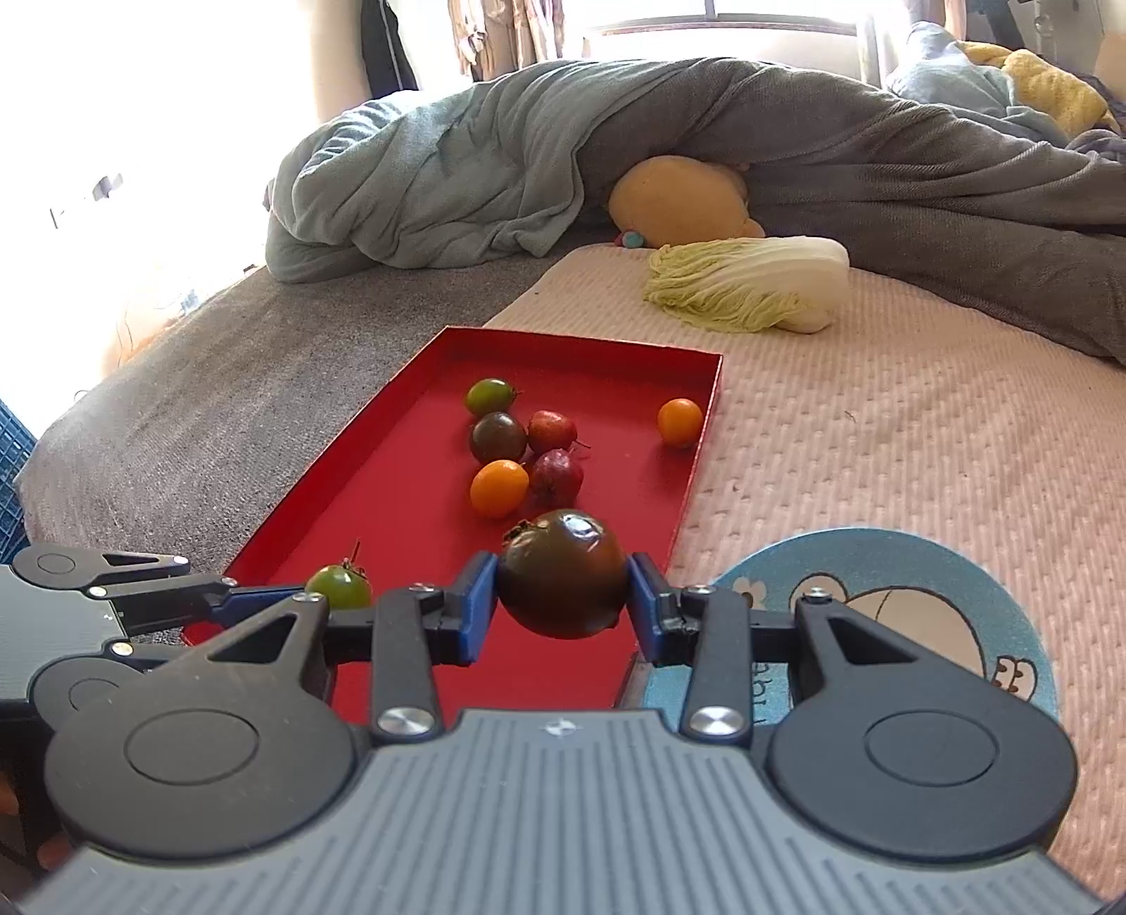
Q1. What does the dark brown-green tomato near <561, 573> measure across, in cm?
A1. 3.3 cm

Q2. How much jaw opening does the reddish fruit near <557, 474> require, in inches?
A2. 1.2 in

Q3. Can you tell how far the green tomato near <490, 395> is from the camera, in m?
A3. 0.385 m

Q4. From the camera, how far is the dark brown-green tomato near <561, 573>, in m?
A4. 0.125 m

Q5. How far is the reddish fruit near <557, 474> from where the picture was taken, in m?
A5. 0.309 m

